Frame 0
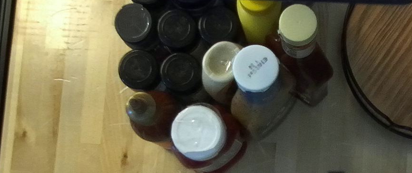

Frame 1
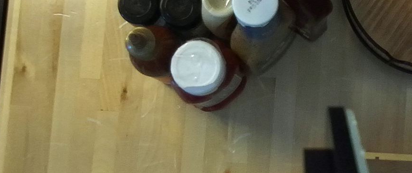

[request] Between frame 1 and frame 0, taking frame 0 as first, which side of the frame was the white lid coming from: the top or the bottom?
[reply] The bottom.
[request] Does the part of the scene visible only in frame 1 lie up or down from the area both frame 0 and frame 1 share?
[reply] Down.
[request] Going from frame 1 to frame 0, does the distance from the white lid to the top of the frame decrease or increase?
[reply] Increase.
